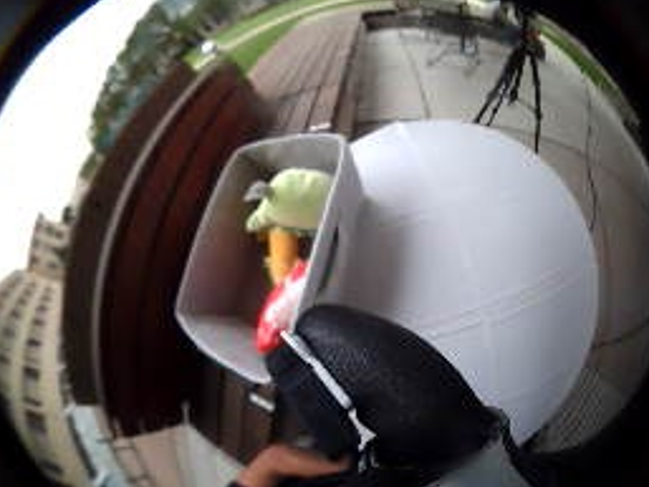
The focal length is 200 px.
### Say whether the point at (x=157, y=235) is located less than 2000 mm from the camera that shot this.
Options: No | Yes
Yes

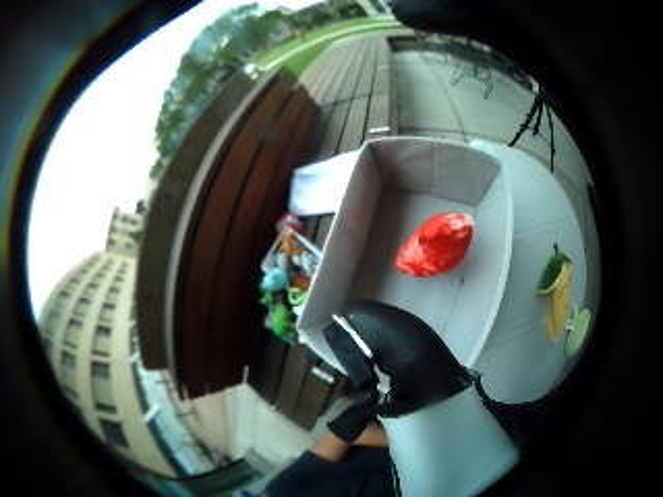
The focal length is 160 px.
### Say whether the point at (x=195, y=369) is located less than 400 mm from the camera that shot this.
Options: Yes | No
No

